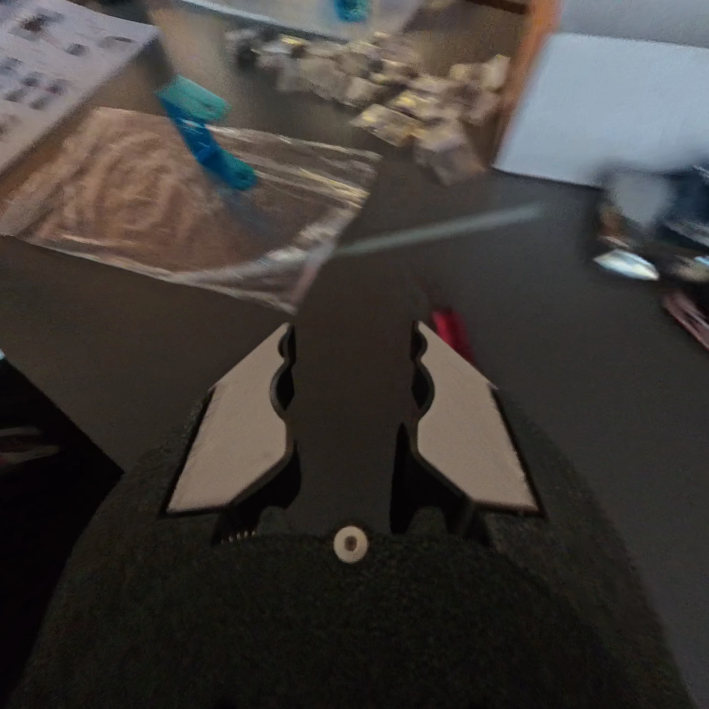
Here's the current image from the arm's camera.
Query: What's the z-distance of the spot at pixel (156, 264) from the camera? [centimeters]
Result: About 24.2 cm.
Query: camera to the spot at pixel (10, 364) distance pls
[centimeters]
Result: About 22.8 cm.
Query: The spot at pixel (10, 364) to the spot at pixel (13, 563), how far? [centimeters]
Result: About 14.1 cm.
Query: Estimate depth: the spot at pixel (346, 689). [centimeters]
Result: About 3.8 cm.
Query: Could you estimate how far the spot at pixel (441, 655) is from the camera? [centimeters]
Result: About 4.0 cm.
